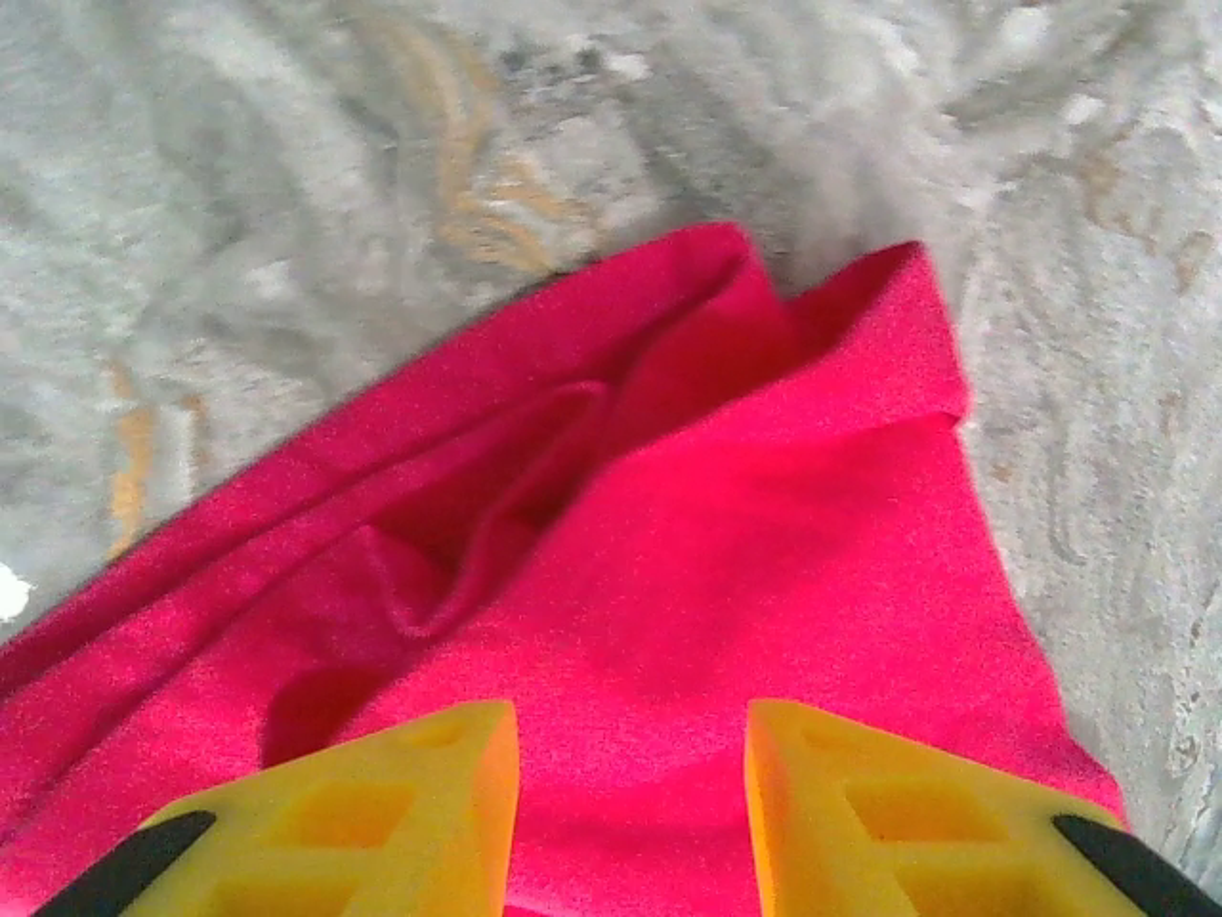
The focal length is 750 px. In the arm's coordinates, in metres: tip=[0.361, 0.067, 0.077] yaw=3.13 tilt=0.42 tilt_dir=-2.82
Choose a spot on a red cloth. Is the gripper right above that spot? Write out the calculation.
Red cloth: at (669, 495)
Spot straight below the gripper: (567, 642)
Error right in the image: about 0.021 m
Error up in the image: about 0.017 m
Image right, in the arm's axes = (cos(yaw), sin(yaw)) = (cos(3.13), sin(3.13)) = (-1.000, 0.012)
Image up, in the arm's axes = (-sin(yaw), cos(yaw)) = (-0.012, -1.000)
Move = error right * image right + error up * image up = 0.021 * (-1.000, 0.012) + 0.017 * (-0.012, -1.000) = (-0.021, -0.017) m
Goal = tip + move = (0.361, 0.067) + (-0.021, -0.017) = (0.340, 0.050) m
Distance to move = sqrt((-0.021)^2 + (-0.017)^2) = 0.027 m
Lined up (within 0.02 m)? 0.027 >= 0.02, so no
